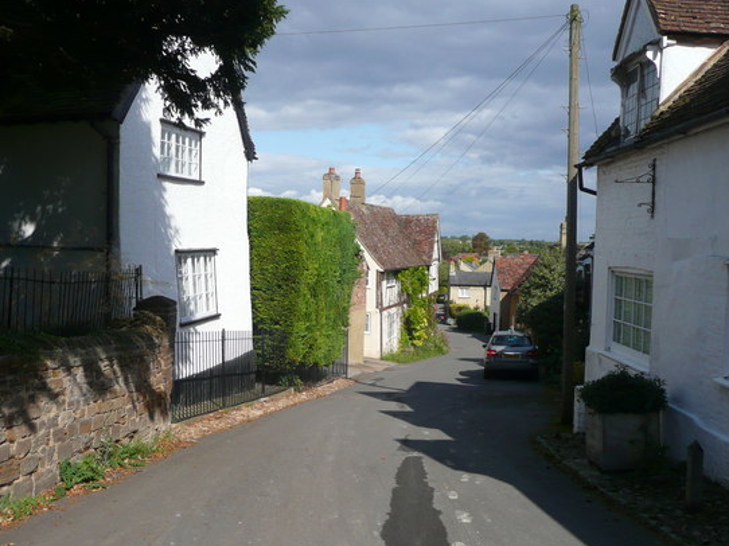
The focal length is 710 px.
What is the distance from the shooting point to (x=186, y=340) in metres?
15.2

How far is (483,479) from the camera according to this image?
956cm

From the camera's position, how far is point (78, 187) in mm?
14082

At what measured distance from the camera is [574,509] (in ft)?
26.5

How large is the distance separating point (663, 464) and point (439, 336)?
36.3 metres

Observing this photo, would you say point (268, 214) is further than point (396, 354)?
No

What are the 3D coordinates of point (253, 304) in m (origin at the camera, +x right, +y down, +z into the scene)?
(-3.12, 0.89, 20.02)

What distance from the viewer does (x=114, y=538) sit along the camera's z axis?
6.82 meters

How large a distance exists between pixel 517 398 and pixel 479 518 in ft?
41.2

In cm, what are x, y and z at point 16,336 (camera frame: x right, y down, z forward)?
(-403, 74, 820)

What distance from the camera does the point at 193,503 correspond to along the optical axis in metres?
8.05

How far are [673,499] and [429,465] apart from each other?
3.61 meters

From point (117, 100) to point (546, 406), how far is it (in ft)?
39.8

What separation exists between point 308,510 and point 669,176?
6.48 metres

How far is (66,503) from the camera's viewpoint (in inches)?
316

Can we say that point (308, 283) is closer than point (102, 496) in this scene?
No

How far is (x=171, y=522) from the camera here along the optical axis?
7.34 metres

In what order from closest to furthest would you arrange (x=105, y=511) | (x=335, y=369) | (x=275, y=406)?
(x=105, y=511)
(x=275, y=406)
(x=335, y=369)

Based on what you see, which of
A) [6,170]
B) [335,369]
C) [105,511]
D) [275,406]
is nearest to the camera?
[105,511]

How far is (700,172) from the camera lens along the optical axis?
890 centimetres

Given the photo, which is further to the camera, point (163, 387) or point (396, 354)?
point (396, 354)

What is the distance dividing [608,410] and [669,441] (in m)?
0.98

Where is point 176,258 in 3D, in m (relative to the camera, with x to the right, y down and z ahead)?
(-4.21, -0.31, 15.95)
